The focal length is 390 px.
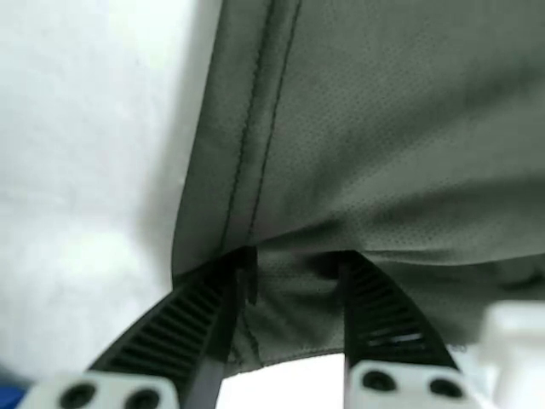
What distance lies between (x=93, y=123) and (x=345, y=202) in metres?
0.09

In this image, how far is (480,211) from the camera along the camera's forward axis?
119 millimetres

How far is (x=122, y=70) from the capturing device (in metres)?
0.12

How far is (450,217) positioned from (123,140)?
0.11 metres

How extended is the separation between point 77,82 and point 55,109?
0.01 m

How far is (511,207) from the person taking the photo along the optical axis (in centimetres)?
12.0

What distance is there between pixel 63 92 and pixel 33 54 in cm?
1.4

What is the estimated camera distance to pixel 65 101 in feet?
0.42

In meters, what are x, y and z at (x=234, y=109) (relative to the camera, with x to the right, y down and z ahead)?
(-0.009, -0.027, 0.117)

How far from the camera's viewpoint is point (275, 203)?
14.1 centimetres

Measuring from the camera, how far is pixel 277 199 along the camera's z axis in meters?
0.14

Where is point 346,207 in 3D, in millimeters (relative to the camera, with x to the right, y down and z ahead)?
(25, 2, 115)

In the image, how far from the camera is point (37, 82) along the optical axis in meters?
0.13

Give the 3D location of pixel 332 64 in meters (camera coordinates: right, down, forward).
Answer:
(0.020, -0.039, 0.112)

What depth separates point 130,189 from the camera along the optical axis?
140 mm

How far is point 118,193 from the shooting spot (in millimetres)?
140

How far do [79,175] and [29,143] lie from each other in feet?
0.06

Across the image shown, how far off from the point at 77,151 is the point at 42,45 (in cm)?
3.4
